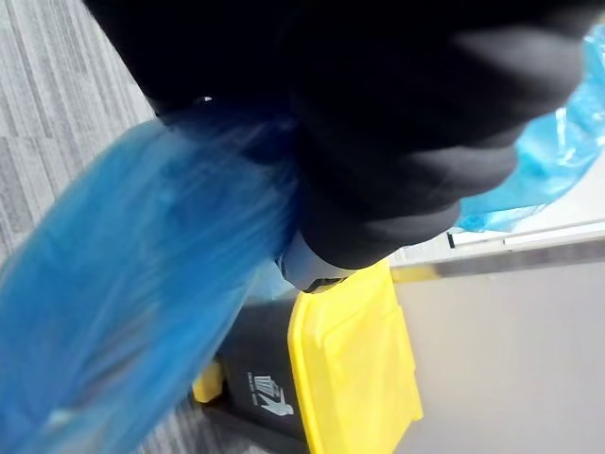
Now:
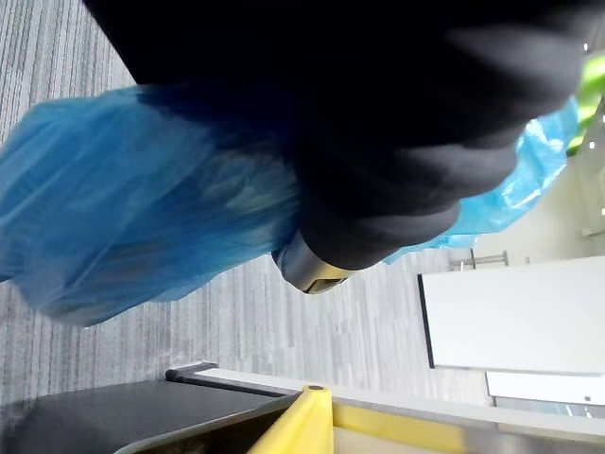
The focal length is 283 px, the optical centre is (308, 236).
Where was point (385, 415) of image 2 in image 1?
[429, 266]
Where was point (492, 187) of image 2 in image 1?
on the gripper
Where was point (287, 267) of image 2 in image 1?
on the gripper
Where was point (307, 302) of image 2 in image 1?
hidden
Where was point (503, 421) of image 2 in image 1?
[504, 249]
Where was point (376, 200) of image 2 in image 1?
on the gripper
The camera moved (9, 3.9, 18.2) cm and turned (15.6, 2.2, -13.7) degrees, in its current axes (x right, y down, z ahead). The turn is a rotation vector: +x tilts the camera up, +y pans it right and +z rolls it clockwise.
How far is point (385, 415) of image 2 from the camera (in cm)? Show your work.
Match in image 1: (429, 266)
Lens distortion: small
Corrected for the turn = (429, 266) rotated by (-15.6, -2.2, 13.7) degrees = (405, 376)
Shift in y = 376 - 415 = -39 px
Pixels from centre = 376 - 236 = 140 px
Depth = (focal length * move down - pixels from centre * move ahead) / shift = (283 * 3.9 - 140 * 18.2) / (-39) = (1103.7 - 2548) / (-39) = -1444.3 / (-39) = 37.0 cm
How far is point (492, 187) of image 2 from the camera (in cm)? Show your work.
Match in image 1: it moves with the camera, so can't triangulate
Estimated depth: about 7.0 cm
